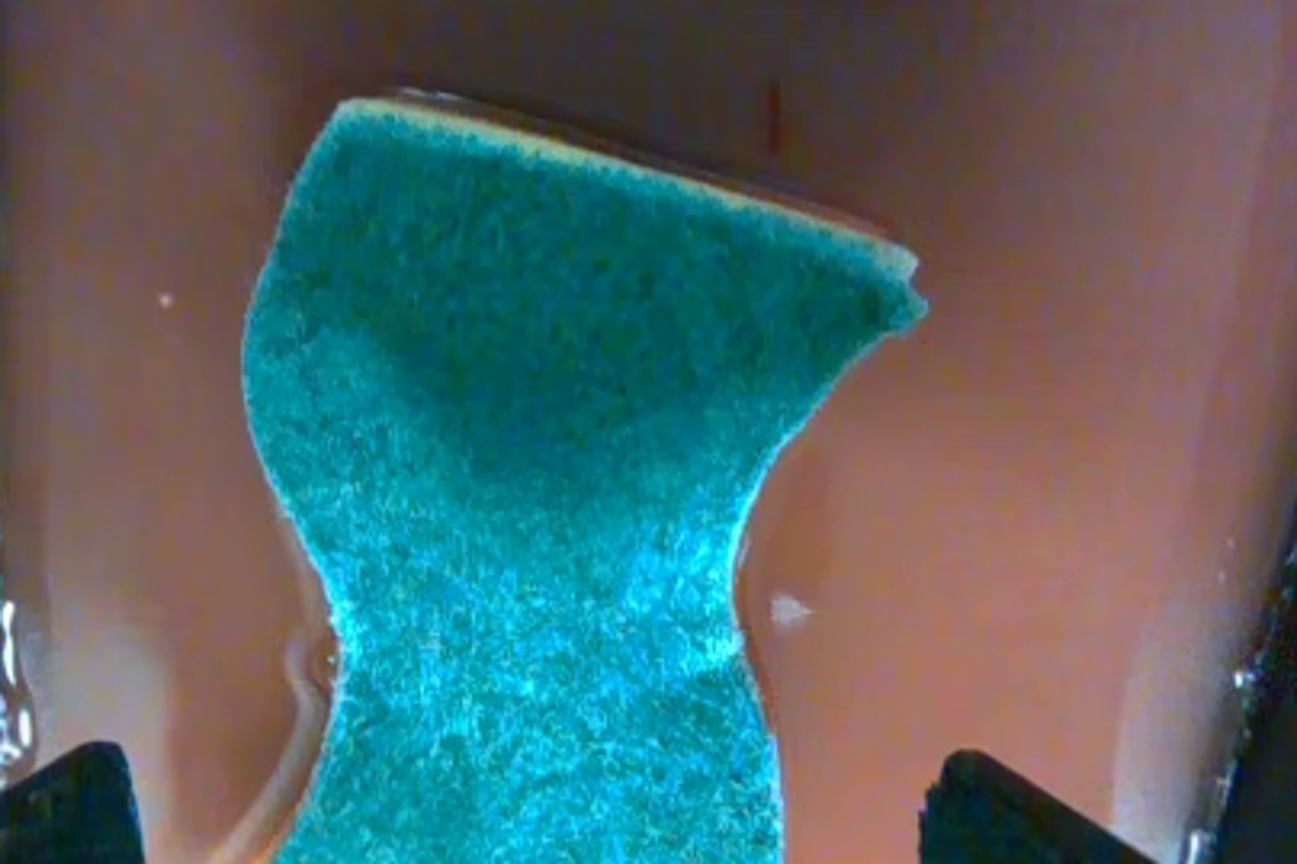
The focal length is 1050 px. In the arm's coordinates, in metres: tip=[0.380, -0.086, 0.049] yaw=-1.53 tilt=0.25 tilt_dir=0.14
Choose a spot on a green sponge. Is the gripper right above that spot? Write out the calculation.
Green sponge: at (557, 332)
Spot straight below the gripper: (528, 673)
Gap right in the image ≈ 0.003 m
Gap up in the image ≈ 0.040 m
Image right, in the arm's axes = (cos(yaw), sin(yaw)) = (cos(-1.53), sin(-1.53)) = (0.041, -0.999)
Image up, in the arm's axes = (-sin(yaw), cos(yaw)) = (0.999, 0.041)
Move = gap right * image right + gap up * image up = 0.003 * (0.041, -0.999) + 0.040 * (0.999, 0.041) = (0.040, -0.001) m
Goal = tip + move = (0.380, -0.086) + (0.040, -0.001) = (0.420, -0.087) m
Length of the move = sqrt(0.040^2 + (-0.001)^2) = 0.040 m
Lined up (within 0.02 m)? 0.040 >= 0.02, so no
